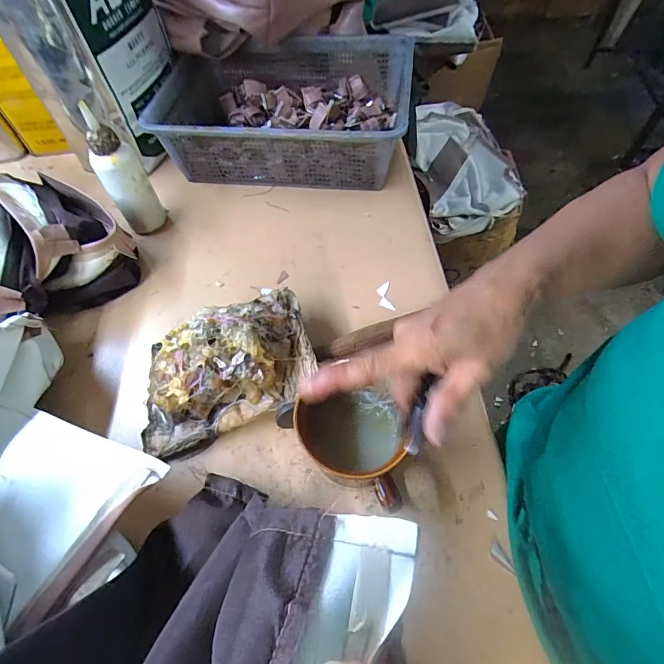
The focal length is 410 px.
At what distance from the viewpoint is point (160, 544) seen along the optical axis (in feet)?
0.96

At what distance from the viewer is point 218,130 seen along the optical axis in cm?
44.3

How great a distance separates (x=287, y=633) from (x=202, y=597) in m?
0.11

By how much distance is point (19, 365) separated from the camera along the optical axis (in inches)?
14.23

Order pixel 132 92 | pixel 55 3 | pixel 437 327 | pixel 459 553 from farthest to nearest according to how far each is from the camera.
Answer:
pixel 132 92 → pixel 55 3 → pixel 459 553 → pixel 437 327

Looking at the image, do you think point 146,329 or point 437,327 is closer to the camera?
point 437,327

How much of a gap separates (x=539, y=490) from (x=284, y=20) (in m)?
0.63

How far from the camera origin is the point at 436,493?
318 millimetres

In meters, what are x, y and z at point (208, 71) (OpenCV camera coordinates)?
(-0.172, -0.363, 0.566)

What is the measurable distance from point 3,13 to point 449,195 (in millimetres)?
912

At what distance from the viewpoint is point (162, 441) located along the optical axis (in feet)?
1.13

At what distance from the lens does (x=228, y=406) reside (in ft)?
1.11

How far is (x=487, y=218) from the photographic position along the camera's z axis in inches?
39.63

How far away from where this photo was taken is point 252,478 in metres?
0.33

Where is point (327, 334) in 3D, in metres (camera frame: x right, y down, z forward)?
(-0.004, 0.002, 0.394)

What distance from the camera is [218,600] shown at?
0.755 feet

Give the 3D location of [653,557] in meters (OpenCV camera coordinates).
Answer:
(0.142, 0.100, 0.180)

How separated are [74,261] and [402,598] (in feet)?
1.38

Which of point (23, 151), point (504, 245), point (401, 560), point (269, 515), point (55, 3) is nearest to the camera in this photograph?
point (401, 560)

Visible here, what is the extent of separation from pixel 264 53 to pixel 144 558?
1.972 ft

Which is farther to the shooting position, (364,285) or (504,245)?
(504,245)

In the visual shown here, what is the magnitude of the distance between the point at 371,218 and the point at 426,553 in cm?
35.4

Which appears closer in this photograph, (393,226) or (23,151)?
(393,226)
